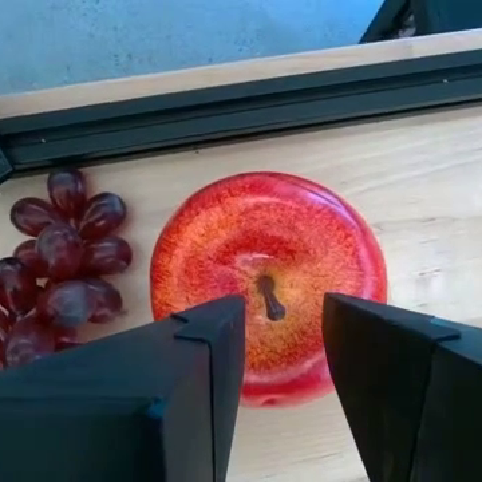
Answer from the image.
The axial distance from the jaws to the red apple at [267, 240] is 2.4 cm.
